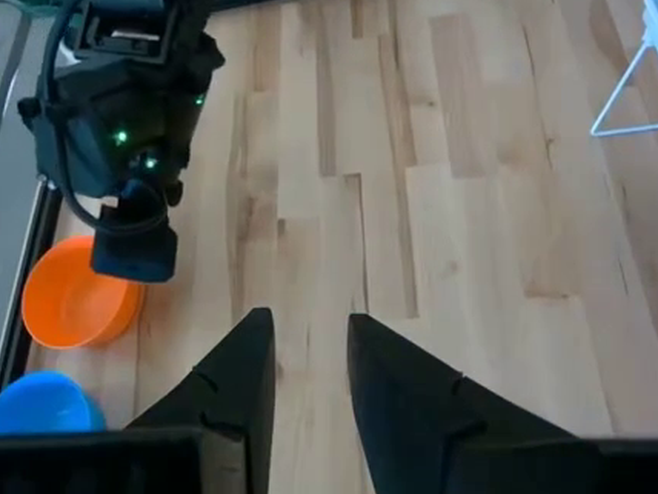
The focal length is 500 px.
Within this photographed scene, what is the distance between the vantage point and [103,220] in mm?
355

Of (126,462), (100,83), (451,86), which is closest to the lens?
(126,462)

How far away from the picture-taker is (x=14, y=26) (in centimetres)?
215.6

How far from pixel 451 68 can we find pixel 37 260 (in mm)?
504

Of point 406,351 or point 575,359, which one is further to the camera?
point 575,359

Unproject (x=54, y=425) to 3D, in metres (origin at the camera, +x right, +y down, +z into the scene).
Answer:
(-0.269, 0.175, 0.457)

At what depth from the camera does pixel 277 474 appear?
417 millimetres

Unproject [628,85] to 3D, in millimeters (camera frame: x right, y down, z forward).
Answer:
(284, -155, 510)

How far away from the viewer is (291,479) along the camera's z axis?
1.362 feet

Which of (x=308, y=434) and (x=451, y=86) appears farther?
(x=451, y=86)

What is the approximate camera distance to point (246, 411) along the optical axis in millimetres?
63

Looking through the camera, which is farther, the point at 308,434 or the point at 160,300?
the point at 160,300

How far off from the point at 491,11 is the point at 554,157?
0.199m

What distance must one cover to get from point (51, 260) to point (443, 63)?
470 millimetres

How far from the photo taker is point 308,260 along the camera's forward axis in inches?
19.31

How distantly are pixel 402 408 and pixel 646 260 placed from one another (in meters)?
0.445

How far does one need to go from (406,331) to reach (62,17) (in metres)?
0.354

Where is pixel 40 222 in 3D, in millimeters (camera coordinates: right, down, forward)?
(-338, -29, 547)

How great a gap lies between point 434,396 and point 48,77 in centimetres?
29.0

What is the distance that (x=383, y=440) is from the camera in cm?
8.4

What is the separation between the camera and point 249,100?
0.583 metres

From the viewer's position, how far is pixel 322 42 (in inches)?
23.59

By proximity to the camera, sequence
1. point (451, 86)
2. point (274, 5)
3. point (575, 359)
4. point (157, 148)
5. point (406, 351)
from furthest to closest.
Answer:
point (274, 5) → point (451, 86) → point (575, 359) → point (157, 148) → point (406, 351)
